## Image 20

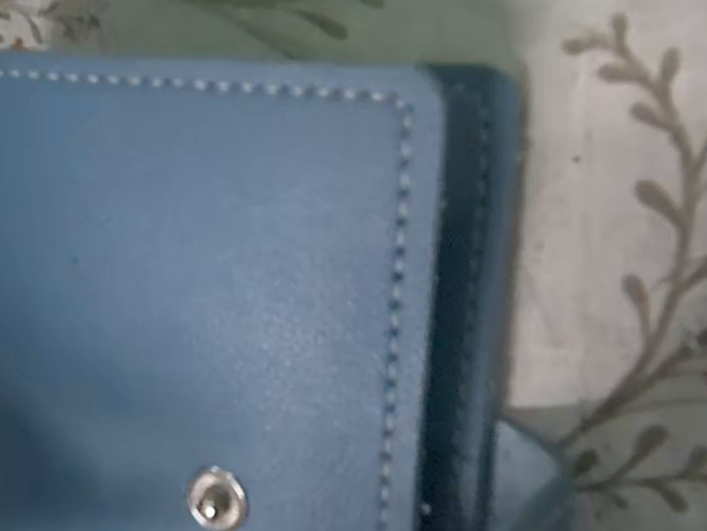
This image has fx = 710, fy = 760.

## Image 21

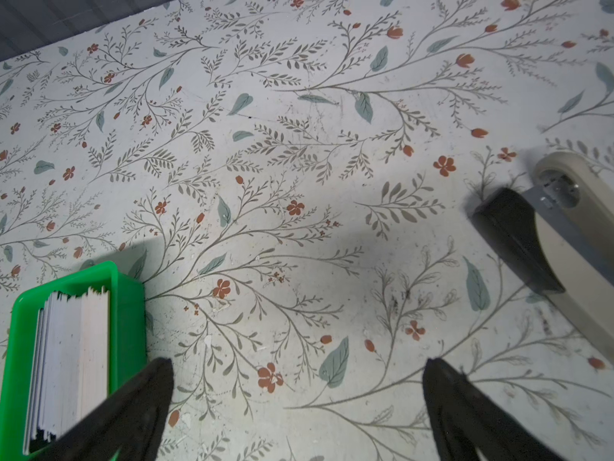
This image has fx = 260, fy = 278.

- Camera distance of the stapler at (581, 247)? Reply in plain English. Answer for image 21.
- It's about 15.8 cm away.
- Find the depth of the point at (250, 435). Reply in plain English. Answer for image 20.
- 8.8 cm, roughly.
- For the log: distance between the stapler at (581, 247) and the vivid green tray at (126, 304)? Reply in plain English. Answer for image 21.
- Estimated: 31.0 cm.
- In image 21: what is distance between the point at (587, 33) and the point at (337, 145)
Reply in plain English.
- Straight line: 22.8 cm.
